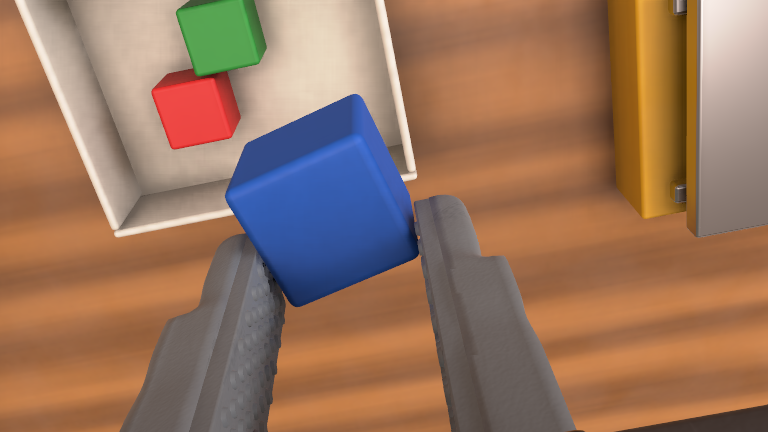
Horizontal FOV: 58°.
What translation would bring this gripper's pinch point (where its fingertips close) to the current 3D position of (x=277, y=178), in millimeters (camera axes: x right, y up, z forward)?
(-12, 16, -21)

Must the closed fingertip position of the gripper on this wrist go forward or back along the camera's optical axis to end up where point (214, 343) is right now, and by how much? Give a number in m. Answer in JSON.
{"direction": "back", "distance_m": 0.040}

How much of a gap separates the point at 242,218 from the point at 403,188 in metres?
0.040

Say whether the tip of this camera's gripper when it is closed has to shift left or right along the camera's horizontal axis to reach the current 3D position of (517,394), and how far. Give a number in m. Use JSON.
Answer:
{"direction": "right", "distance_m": 0.025}

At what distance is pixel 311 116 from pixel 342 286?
0.126 feet

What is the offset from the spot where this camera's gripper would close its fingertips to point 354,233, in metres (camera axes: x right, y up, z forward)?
(0.002, 0.005, -0.016)

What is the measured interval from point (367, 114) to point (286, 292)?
1.65 inches

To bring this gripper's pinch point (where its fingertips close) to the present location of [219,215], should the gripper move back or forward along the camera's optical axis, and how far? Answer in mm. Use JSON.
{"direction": "forward", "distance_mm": 173}

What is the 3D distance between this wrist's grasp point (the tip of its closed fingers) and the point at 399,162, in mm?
186

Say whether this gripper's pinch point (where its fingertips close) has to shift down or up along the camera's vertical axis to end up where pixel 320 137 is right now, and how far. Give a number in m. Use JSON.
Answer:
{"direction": "up", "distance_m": 0.024}

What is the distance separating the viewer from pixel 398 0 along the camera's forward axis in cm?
32.9

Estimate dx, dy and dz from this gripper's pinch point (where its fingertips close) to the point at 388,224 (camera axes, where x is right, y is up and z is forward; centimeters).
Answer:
(0.9, 0.7, -1.6)

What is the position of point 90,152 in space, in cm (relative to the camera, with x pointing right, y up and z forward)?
(-13.4, 2.9, 31.3)

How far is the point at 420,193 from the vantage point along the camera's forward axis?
37.5 cm

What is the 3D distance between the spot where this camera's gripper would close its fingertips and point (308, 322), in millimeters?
266

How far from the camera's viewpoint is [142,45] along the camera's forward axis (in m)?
0.329

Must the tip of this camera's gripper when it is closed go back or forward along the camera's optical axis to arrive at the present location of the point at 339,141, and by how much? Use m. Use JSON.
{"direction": "back", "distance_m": 0.023}

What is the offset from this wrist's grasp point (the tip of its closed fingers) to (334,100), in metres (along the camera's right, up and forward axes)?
(-0.017, 0.066, 0.192)

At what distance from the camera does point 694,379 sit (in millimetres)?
441

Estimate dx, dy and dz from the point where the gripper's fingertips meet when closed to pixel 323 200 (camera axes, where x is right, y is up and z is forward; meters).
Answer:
(-0.004, 0.011, -0.019)
